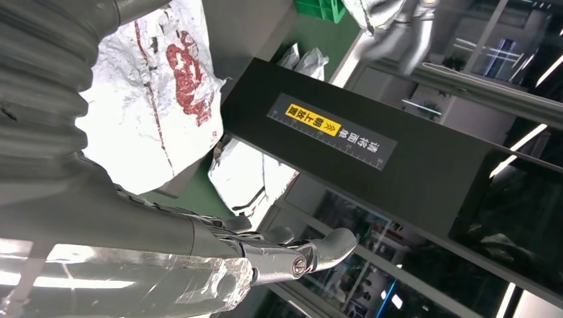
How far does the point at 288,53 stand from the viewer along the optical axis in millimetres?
609

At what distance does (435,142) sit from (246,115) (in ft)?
0.932

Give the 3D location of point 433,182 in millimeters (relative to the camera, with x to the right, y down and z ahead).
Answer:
(194, 26, 365)

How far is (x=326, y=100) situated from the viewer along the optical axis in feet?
1.457

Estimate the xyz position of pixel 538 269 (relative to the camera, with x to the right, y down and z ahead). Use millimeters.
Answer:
(279, 117, 309)

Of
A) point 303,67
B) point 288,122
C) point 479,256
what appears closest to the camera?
point 479,256

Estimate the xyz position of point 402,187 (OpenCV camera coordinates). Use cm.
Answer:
(15.7, 3.2, 37.4)

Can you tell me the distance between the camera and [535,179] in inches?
13.21

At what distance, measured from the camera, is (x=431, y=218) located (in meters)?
0.352

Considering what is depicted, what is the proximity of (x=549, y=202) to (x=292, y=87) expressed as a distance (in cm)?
36.4

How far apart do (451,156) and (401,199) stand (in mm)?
86

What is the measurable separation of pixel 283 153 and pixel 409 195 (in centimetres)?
18.4

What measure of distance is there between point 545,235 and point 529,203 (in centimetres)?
3.7

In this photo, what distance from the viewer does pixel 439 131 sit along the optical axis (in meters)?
0.383

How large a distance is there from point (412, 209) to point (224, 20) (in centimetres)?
37.6

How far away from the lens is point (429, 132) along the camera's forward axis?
1.270 feet

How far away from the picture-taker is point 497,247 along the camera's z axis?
325mm

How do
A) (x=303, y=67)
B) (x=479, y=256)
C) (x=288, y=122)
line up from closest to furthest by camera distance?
(x=479, y=256), (x=288, y=122), (x=303, y=67)

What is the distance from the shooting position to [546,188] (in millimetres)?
330

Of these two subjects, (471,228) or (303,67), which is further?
(303,67)

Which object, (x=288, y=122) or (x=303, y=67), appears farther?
(x=303, y=67)

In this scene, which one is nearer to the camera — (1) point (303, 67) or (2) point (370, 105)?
(2) point (370, 105)

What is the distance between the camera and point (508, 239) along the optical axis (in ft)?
1.064
